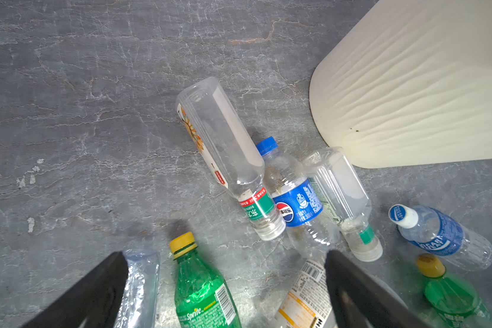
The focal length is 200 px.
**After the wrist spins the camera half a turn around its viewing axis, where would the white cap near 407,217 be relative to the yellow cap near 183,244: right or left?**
Left.

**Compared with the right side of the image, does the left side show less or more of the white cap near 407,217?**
Less.

